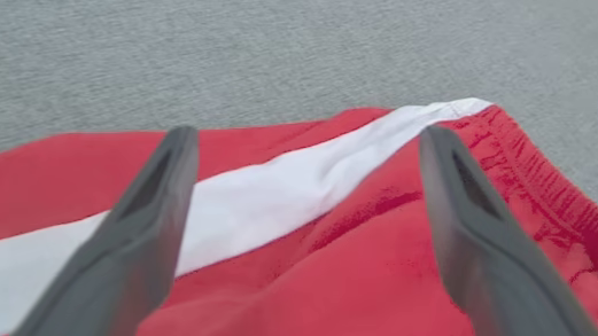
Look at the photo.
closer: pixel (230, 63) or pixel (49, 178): pixel (49, 178)
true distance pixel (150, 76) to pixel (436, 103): 140 millimetres
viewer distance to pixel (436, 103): 281 millimetres
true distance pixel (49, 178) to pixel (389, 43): 184 millimetres
